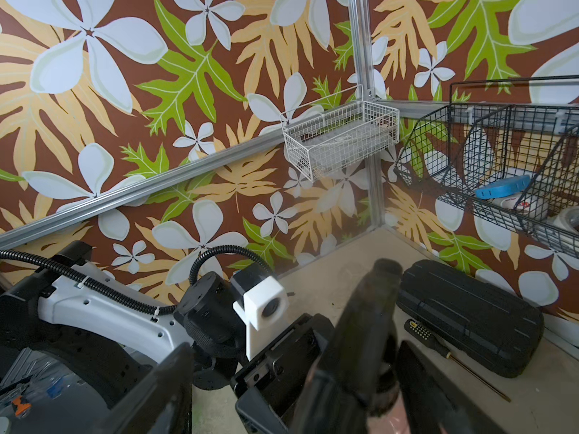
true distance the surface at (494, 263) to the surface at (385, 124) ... 41 centimeters
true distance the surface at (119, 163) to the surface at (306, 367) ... 58 centimeters
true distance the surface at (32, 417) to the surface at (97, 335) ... 58 centimeters
